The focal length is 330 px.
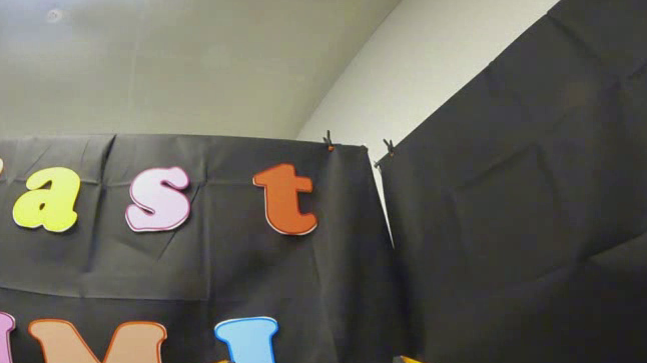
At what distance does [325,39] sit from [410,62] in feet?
2.410

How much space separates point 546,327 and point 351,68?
6.623 ft

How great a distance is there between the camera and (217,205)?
35.60 inches

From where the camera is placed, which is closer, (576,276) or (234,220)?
(576,276)

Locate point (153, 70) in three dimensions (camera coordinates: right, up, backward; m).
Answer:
(-1.092, 0.902, -1.902)

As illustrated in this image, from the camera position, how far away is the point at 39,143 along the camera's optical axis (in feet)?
2.685

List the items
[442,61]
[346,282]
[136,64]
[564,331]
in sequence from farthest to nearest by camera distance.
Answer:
[136,64] → [442,61] → [346,282] → [564,331]

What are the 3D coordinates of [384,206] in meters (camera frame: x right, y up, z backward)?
(0.225, -0.098, -1.204)

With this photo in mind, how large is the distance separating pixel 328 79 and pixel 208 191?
1.671m

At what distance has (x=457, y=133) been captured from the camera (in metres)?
1.007

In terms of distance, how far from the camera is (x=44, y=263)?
592mm

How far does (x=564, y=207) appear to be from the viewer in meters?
0.622

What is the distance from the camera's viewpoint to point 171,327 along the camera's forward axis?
0.629 meters

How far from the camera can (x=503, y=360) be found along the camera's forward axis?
59.9cm

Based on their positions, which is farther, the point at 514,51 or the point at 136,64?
the point at 136,64

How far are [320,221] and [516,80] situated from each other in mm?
791

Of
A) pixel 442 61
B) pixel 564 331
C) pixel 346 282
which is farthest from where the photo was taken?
pixel 442 61

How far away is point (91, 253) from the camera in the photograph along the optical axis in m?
0.671

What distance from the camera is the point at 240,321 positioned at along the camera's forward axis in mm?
705

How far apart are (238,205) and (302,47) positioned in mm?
1562

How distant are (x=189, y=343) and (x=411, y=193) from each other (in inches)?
34.01

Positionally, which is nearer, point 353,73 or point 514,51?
point 514,51

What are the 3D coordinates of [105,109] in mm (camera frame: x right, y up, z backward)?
(-1566, 693, -2018)
